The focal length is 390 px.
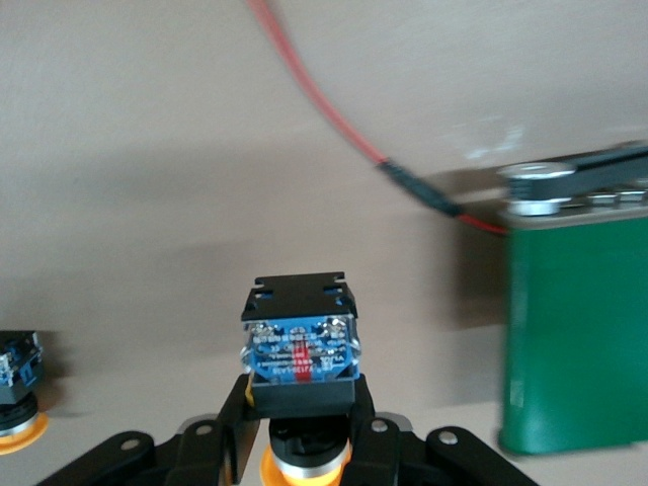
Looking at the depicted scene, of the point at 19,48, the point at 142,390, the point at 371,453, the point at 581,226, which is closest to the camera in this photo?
the point at 371,453

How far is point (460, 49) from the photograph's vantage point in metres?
0.220

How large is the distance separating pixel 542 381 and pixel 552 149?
0.140m

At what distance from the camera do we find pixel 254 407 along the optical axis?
125mm

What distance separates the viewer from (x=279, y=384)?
0.399 feet

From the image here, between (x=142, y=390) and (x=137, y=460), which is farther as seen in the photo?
(x=142, y=390)

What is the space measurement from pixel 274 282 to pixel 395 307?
0.155 meters

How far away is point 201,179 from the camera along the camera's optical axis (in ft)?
0.787

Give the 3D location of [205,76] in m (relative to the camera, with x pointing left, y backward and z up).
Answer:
(0.069, -0.219, 0.096)

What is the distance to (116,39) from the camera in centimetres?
21.0

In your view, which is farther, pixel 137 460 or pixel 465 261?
pixel 465 261

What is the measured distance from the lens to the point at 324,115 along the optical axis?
0.753 feet

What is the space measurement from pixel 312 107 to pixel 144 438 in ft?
0.605

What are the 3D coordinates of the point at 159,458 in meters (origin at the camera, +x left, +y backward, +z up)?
(0.047, -0.110, -0.060)

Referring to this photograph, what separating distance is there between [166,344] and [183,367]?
0.072 ft

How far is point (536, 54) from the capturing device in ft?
0.729

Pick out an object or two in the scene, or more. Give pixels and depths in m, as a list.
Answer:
- yellow-capped button (301, 345): 0.120 m

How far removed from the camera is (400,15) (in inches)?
8.36
